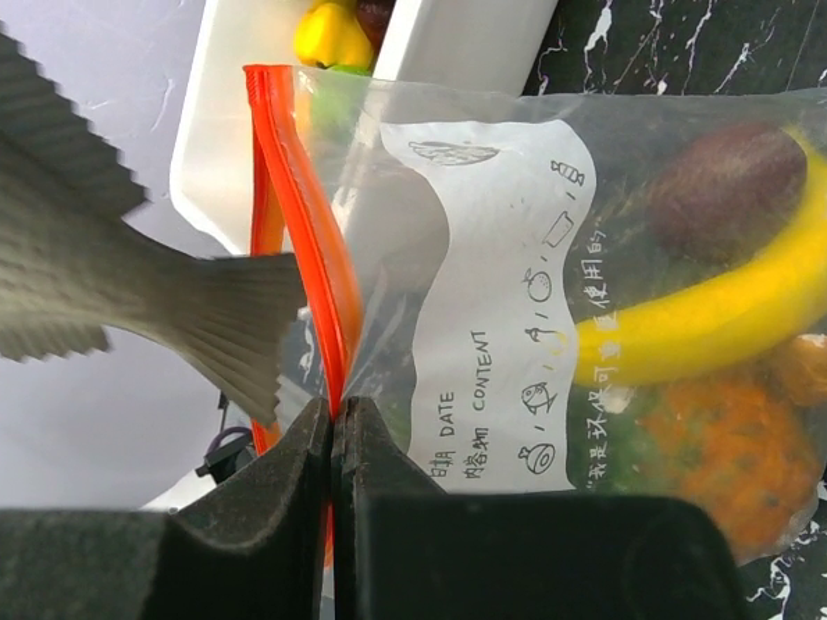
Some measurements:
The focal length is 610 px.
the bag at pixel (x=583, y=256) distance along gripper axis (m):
0.053
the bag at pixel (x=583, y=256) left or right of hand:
right
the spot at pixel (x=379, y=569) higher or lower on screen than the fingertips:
lower
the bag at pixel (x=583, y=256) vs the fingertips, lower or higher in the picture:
higher
